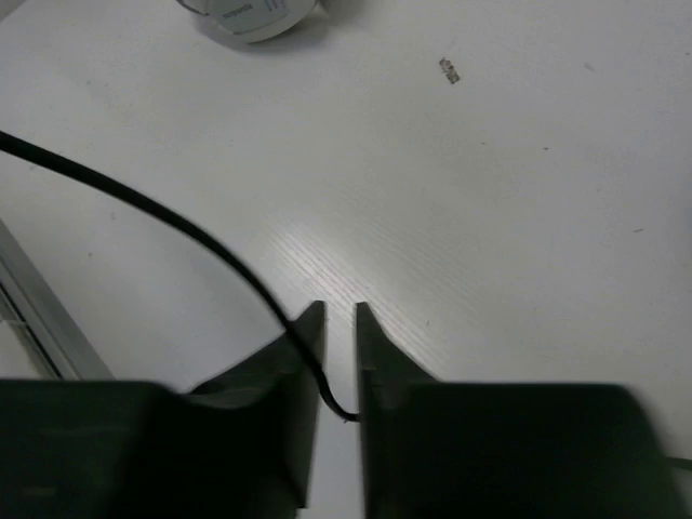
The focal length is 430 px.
What's the depth of point (639,164) in this frame? A rough figure will do. Reply in plain English. From the lens, point (639,164) is about 312 mm away.
Work out how far point (388,159) is from point (665,24). A rough figure will do. Reply in plain English. Straight-line distance, point (388,159) to point (665,24): 257 mm.
Work out whether point (665,24) or point (616,220) is the more distant one. Reply in plain English. As for point (665,24) and point (616,220), the farther away is point (665,24).
Point (160,249) is less than 200 mm from camera, true? Yes or no? No
How big is the depth gap between point (295,57) and point (333,254)? A rough figure will do. Reply in plain English. Point (295,57) is farther from the camera than point (333,254) by 87 mm.
Could you estimate how far point (388,159) is from the camera? A rough figure will do. Reply in plain English. The estimated depth of point (388,159) from the camera is 357 mm.
